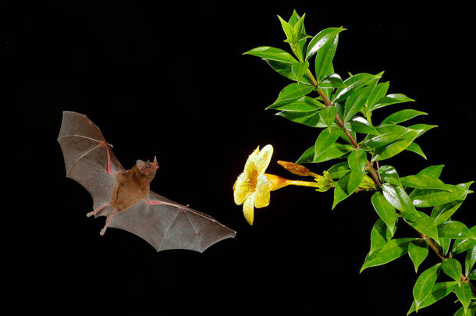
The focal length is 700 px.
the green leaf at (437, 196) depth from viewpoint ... 74.0 centimeters
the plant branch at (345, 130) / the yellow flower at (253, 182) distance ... 13.8 centimeters
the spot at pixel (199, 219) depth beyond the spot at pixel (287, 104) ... 28.9 centimeters
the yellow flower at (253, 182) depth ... 81.5 centimeters
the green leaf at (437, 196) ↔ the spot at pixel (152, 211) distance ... 45.4 centimeters
